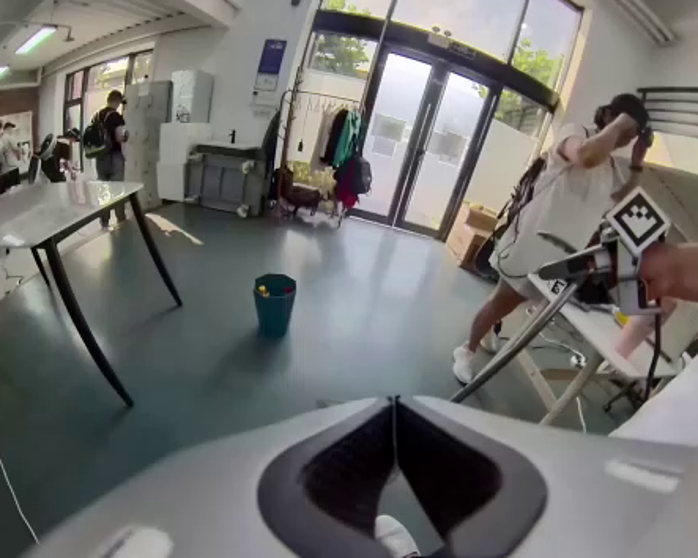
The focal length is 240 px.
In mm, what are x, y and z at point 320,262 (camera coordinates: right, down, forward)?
(-250, -145, 2089)

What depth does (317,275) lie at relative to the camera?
1898mm

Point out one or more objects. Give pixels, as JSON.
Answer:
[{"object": "seam closed", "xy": [393, 440]}, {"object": "black-legged table", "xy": [46, 215]}]

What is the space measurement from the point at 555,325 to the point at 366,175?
2720 mm

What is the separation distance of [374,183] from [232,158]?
182.0cm

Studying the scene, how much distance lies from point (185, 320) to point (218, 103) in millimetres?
2971

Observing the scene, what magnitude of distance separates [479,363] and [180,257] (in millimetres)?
2330

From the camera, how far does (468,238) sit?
2.575 metres

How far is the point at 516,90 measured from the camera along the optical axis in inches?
86.03

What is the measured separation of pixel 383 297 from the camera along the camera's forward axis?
180.0cm

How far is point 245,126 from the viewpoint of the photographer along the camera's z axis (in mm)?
2713

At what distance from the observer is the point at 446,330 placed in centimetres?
157.3

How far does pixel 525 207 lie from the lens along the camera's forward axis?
0.905 m

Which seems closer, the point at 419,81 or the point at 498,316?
the point at 498,316

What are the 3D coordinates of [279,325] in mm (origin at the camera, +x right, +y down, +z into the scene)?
(-366, 241, 1230)

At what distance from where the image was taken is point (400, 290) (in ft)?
6.308

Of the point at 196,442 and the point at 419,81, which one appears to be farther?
the point at 419,81

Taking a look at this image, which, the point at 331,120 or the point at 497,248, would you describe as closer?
the point at 497,248
